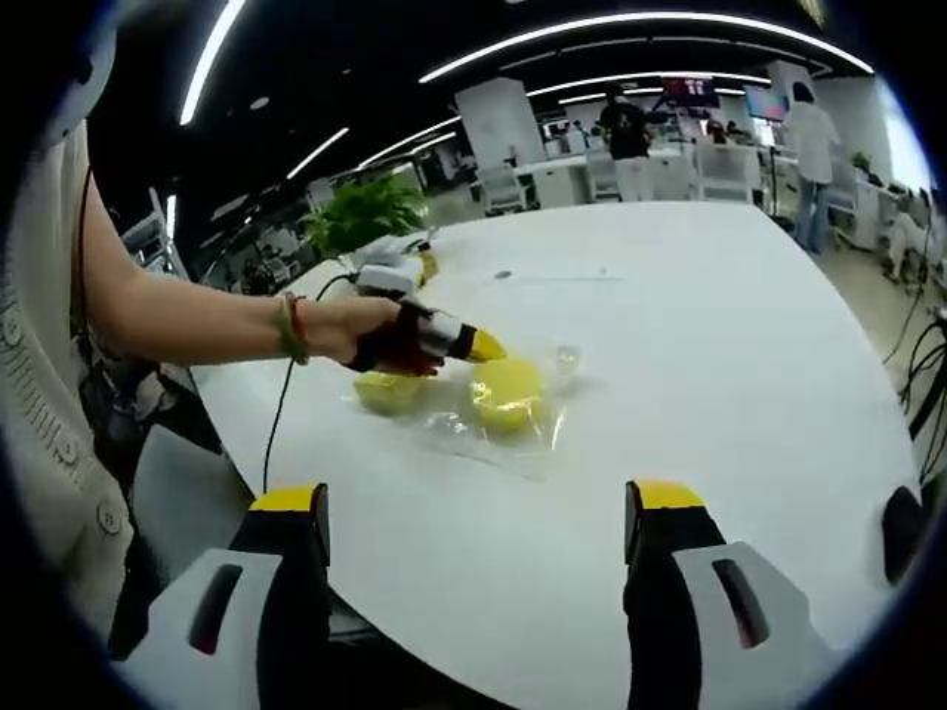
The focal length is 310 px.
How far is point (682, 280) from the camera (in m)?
0.425
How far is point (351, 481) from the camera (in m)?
0.313
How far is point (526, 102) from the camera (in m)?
4.201
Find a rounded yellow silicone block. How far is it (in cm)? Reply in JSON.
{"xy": [508, 388], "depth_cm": 30.9}
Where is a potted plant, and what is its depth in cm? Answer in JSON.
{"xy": [379, 207], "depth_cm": 78.9}
